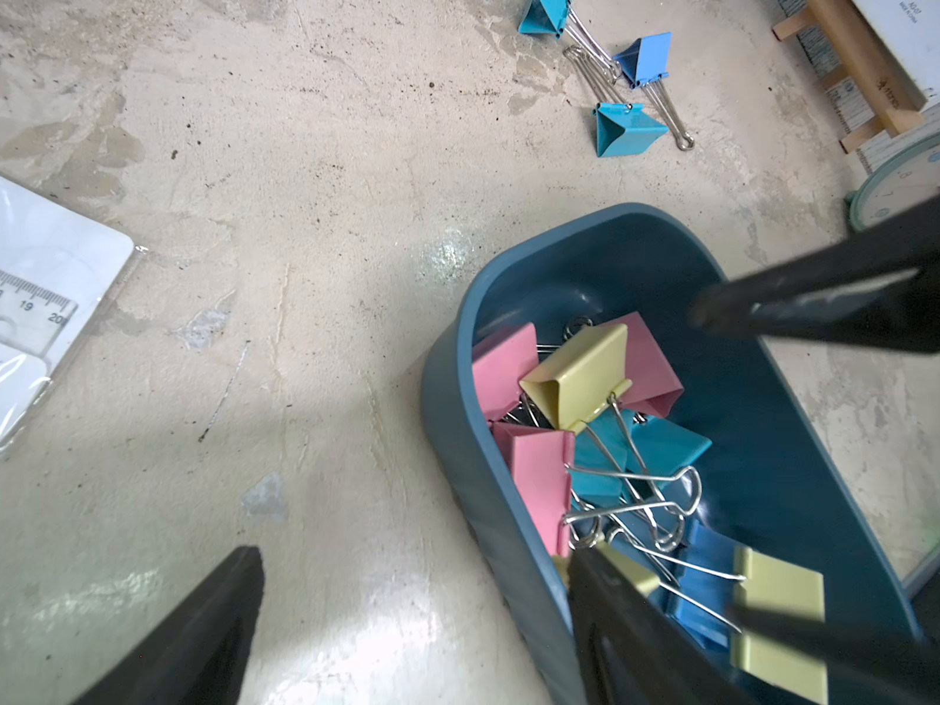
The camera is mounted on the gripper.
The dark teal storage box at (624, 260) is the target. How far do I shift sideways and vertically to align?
4.2 in right and 1.2 in up, roughly.
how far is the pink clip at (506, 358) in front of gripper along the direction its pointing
Approximately 3.9 in.
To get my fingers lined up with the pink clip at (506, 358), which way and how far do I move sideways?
Close to 1.5 in right.
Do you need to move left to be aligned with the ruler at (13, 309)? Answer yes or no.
Yes
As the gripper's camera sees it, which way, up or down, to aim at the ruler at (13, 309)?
Go up to aim at the ruler at (13, 309).
